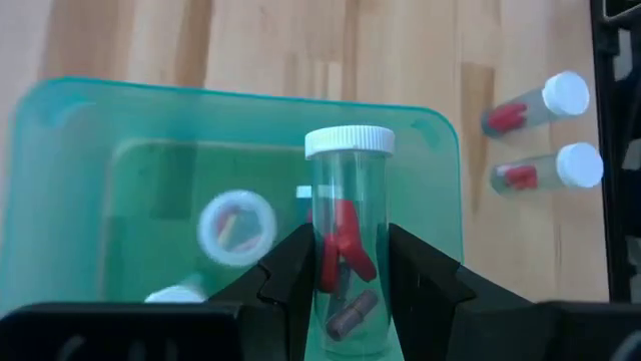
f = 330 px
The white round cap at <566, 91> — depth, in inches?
Approximately 7.6 in
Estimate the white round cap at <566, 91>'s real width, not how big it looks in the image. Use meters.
Approximately 0.029 m
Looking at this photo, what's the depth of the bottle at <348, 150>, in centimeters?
Approximately 8.7 cm
